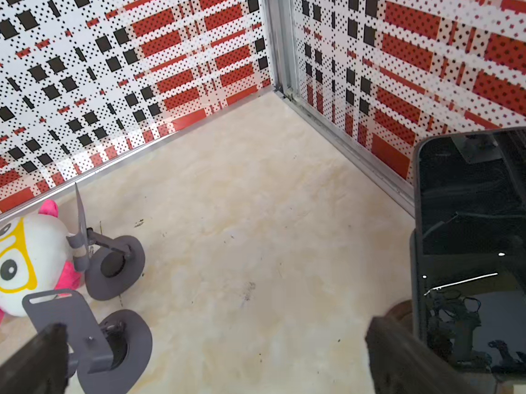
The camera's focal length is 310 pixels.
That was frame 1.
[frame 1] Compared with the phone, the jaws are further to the left in the image.
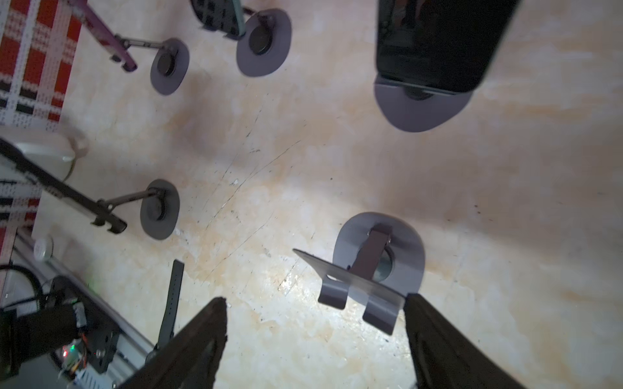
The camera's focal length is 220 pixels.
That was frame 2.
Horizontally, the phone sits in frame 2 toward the right.
